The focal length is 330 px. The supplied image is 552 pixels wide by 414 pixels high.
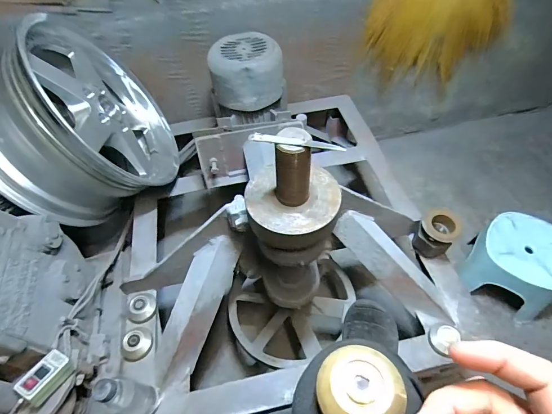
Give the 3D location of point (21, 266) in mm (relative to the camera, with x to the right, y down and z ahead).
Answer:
(-466, 110, 600)

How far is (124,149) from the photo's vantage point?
78.2 centimetres

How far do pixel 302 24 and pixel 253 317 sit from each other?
0.83 meters

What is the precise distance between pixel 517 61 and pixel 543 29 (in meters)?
0.12

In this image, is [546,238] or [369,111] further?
[369,111]

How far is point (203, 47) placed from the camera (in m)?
0.93

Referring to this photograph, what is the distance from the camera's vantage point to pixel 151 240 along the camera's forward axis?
808 mm

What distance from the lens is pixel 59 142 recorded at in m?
0.62

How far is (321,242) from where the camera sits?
0.51 metres

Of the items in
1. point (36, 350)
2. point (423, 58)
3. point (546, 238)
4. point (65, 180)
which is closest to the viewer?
point (36, 350)

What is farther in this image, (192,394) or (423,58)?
(423,58)

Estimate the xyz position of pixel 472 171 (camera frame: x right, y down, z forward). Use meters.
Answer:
(0.715, -0.128, 1.194)

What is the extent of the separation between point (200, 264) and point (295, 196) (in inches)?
11.06

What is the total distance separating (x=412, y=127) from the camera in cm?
124.6

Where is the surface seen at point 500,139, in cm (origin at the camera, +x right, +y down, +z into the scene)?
(83.0, -25.1, 121.2)

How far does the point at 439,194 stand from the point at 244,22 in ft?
2.83

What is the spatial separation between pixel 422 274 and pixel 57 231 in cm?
78.1

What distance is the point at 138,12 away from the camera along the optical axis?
80.0 cm

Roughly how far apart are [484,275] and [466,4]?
2.442ft

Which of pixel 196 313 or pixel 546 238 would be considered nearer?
pixel 196 313

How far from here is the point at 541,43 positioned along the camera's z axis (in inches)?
46.20

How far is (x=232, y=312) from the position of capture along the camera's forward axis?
772 millimetres

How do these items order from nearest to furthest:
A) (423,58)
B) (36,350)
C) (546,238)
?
(36,350) < (546,238) < (423,58)
